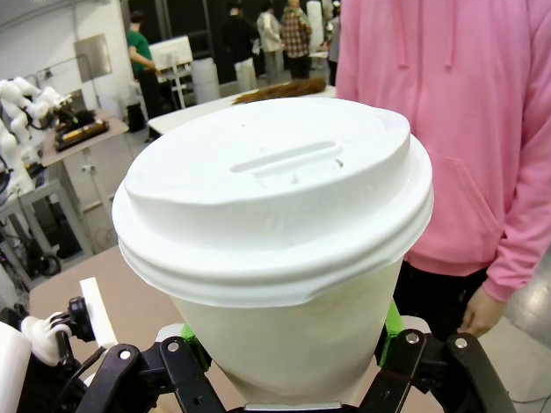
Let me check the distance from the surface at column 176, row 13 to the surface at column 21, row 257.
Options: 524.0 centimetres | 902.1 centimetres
524.0 centimetres

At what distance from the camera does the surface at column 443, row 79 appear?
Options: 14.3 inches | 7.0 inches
14.3 inches

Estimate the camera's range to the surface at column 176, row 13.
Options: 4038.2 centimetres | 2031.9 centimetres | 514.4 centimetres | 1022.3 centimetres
514.4 centimetres

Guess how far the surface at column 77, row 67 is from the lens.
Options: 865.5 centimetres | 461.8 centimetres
461.8 centimetres

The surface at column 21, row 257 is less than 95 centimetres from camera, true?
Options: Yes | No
No

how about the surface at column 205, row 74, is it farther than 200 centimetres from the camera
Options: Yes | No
Yes

